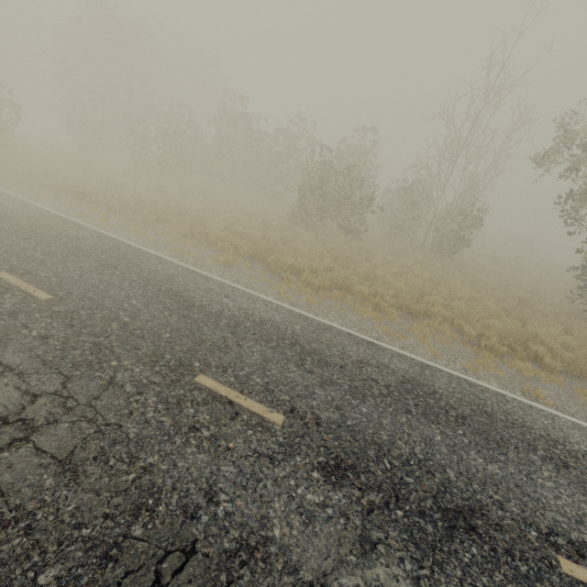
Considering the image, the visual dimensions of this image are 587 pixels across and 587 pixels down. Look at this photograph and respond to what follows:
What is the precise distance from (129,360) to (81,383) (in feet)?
2.27

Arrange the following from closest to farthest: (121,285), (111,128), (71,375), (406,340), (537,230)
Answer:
(71,375)
(121,285)
(406,340)
(111,128)
(537,230)

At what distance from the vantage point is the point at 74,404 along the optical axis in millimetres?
3709

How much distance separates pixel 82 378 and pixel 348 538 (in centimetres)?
392

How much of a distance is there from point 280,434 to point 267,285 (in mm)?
5643

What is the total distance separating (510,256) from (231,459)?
33.0 m

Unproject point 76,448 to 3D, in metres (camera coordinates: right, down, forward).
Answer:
(-2.40, 1.72, 3.25)

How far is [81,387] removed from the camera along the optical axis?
396 cm

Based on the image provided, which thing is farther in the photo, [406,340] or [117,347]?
[406,340]

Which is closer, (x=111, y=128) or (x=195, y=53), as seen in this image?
(x=111, y=128)

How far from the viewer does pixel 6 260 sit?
21.1 ft

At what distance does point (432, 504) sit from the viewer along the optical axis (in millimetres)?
3568

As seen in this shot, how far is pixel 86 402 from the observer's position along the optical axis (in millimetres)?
3781

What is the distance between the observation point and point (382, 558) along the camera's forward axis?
2.95 m

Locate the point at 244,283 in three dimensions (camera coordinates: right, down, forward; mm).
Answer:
(-1486, -292, 8891)

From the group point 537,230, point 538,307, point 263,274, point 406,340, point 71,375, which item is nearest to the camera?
point 71,375

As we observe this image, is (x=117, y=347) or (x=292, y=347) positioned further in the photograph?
(x=292, y=347)

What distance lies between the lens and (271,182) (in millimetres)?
26172
